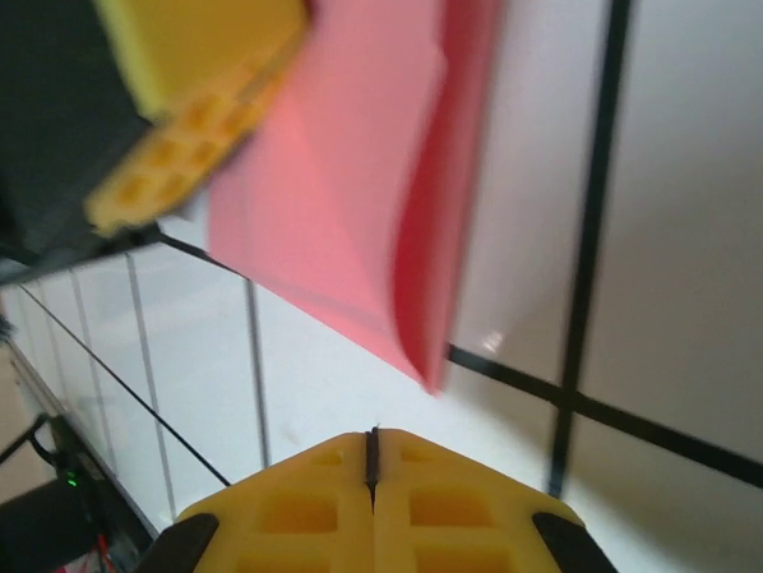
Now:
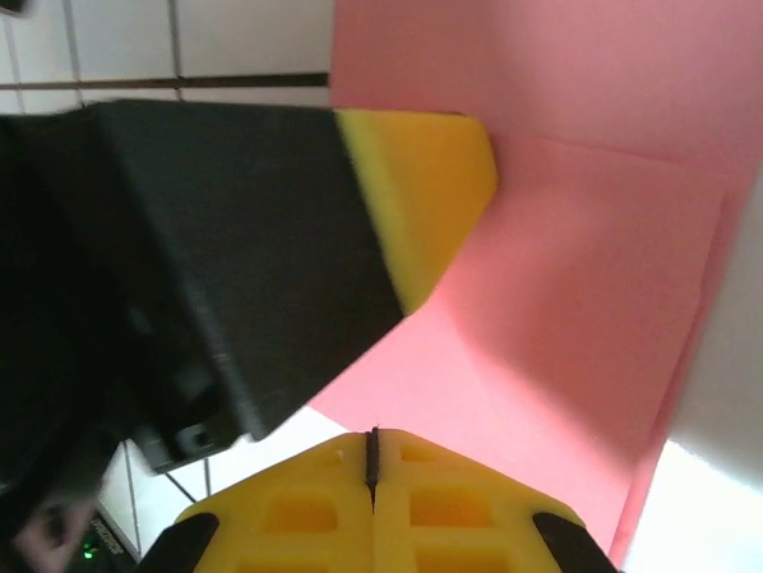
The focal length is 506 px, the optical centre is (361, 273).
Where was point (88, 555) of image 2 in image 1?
[72, 483]
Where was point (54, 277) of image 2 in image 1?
out of view
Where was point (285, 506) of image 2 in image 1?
on the gripper
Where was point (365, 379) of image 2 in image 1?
[238, 216]
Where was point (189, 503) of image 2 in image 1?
[140, 408]
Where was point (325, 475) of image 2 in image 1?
on the gripper
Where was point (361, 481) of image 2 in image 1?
on the gripper
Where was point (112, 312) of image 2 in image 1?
out of view
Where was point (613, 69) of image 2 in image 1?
out of view
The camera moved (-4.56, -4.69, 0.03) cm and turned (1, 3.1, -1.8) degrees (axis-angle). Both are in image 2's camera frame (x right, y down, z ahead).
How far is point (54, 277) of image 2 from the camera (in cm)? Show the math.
In image 1: out of view, so can't triangulate
Depth by eye ~ 7.8 cm
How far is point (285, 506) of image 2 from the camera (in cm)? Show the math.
In image 1: it moves with the camera, so can't triangulate
Depth by eye ~ 7.1 cm
